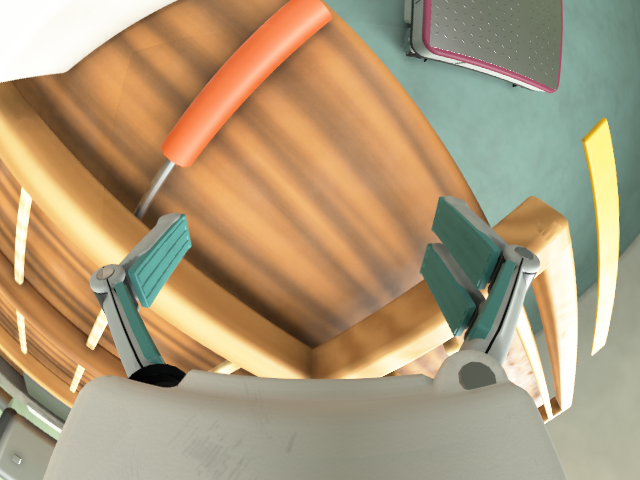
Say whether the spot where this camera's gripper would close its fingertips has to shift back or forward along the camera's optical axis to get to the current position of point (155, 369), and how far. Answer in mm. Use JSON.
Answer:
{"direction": "back", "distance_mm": 81}

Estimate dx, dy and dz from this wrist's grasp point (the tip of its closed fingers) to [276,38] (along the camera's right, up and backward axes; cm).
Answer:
(-2.0, 11.3, 0.0)

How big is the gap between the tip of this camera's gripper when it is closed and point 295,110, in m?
0.10

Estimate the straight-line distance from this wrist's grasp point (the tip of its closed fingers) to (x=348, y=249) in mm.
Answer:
110

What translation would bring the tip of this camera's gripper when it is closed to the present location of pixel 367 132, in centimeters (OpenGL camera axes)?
(3.9, 7.3, -5.6)

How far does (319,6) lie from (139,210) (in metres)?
0.20

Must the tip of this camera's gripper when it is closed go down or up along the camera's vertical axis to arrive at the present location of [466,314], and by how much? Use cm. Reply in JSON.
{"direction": "down", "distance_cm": 3.3}

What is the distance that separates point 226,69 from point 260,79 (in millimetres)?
23

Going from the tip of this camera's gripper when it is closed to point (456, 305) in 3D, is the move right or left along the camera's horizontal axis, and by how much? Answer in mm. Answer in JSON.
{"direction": "right", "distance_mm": 62}

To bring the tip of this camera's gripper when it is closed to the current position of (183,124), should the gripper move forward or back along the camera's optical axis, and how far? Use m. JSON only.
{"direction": "forward", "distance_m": 0.024}

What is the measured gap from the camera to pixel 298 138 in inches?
7.40

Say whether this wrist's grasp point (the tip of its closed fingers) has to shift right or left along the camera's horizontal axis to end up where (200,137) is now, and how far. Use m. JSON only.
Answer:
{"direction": "left", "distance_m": 0.073}

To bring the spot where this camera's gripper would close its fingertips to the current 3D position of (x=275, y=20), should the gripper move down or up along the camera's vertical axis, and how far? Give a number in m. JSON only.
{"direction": "up", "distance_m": 0.125}

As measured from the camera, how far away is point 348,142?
0.624 ft

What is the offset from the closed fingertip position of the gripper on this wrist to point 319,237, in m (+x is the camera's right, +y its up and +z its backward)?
(0.005, -0.001, -0.099)

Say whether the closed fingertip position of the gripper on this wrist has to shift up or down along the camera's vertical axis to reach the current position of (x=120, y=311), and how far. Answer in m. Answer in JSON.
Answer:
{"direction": "down", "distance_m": 0.025}

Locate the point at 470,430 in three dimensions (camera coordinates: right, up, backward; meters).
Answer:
(0.021, -0.027, -0.029)

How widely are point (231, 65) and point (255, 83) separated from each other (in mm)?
20

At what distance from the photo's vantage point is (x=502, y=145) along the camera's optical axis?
927 millimetres

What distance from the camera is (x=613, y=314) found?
3.722 feet
